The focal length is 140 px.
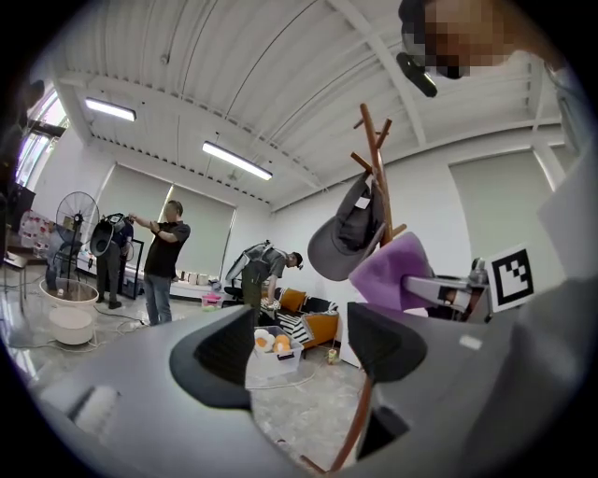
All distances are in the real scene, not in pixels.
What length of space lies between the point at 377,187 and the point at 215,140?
2604 millimetres

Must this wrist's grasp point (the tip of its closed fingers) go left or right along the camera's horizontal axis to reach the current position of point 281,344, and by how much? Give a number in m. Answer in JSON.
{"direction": "left", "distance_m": 0.212}

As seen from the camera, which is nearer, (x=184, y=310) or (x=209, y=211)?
(x=184, y=310)

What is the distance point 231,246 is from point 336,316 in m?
2.87

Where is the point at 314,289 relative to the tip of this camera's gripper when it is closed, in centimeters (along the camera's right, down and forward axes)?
(20.5, 82.7, 215.9)

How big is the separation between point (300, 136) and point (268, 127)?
463mm

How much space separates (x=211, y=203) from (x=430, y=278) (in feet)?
12.79

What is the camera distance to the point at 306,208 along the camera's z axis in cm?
297.6

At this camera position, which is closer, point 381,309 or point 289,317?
point 381,309

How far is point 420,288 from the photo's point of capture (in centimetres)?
16.4

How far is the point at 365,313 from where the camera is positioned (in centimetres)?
9.2

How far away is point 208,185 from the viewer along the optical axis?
9.659 feet

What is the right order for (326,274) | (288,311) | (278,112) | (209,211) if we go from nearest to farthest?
(326,274) < (278,112) < (288,311) < (209,211)

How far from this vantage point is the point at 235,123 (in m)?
1.55

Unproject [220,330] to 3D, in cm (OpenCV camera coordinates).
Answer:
(-4.8, 5.4, 6.7)

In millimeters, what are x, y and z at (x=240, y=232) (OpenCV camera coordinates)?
(-1580, -116, 3481)

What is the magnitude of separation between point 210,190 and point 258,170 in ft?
5.94

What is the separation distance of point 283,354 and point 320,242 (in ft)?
4.23

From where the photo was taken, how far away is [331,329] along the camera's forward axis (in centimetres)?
166.2

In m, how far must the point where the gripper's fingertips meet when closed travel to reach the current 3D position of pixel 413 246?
0.21

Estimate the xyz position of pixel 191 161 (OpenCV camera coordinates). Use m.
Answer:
(-2.300, -1.594, 2.278)

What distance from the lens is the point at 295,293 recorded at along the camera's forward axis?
2383 millimetres

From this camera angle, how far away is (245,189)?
337.3 centimetres

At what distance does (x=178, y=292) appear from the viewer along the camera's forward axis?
2.28 meters

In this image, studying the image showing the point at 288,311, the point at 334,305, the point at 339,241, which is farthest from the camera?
the point at 288,311

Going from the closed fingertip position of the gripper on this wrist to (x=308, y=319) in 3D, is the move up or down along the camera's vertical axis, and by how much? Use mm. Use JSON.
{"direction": "down", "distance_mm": 867}

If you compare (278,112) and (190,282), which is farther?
(190,282)
